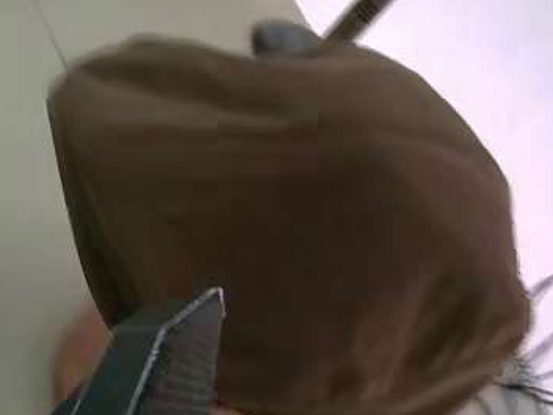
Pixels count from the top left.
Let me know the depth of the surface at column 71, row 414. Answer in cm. 6.6 cm
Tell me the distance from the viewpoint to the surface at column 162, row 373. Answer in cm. 7.2 cm
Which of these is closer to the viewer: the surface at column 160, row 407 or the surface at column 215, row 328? The surface at column 160, row 407
